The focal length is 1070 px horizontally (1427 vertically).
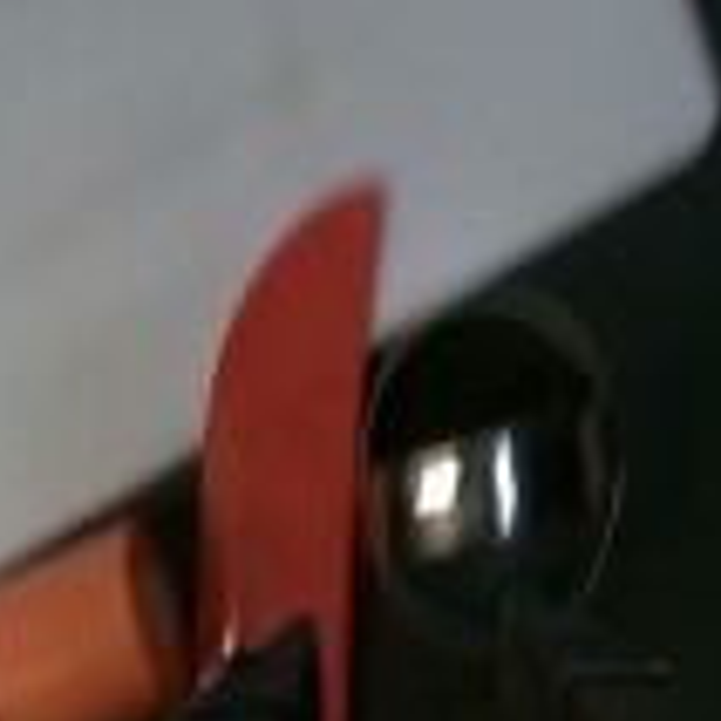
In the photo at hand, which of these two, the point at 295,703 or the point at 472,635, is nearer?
the point at 295,703

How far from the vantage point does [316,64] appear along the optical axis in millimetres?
279

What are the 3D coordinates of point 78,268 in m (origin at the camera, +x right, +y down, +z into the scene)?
(-0.075, -0.018, 0.285)

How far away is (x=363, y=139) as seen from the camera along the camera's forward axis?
0.904 feet

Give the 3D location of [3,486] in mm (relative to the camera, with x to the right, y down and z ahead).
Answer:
(-96, 25, 285)

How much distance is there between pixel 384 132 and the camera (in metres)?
0.275

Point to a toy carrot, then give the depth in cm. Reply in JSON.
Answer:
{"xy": [3, 697], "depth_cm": 25.3}

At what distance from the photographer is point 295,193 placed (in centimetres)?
27.7

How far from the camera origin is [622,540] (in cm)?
26.0

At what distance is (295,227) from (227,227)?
0.018 metres

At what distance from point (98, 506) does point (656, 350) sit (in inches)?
5.75

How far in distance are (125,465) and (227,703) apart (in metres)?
0.175

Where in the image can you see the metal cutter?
(493, 472)

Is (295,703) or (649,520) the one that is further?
(649,520)

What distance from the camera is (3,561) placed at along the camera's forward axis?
0.284m

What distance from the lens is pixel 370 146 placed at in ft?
0.903

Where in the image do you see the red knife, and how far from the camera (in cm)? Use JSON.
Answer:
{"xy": [295, 588], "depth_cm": 26.8}

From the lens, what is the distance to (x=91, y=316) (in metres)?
0.284

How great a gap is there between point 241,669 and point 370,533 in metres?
0.146
